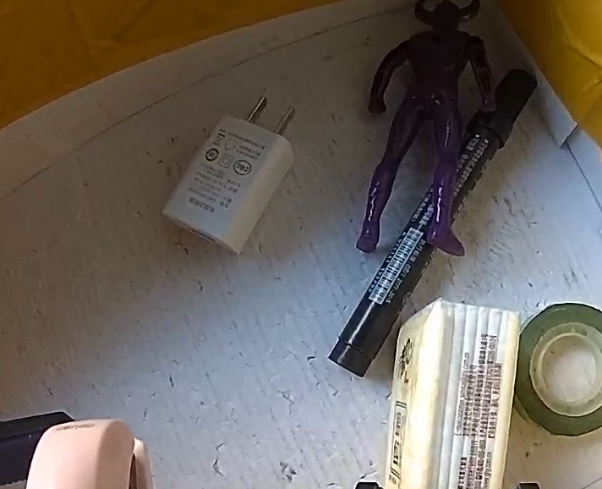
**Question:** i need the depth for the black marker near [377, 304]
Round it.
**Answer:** 17 centimeters

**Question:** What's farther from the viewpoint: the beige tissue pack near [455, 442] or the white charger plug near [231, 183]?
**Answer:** The white charger plug

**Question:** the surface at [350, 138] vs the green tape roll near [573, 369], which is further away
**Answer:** The surface at [350, 138]

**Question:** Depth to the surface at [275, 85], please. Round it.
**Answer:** 21 centimeters

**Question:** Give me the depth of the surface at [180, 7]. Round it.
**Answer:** 17 centimeters

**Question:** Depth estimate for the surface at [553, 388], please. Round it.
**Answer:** 16 centimeters

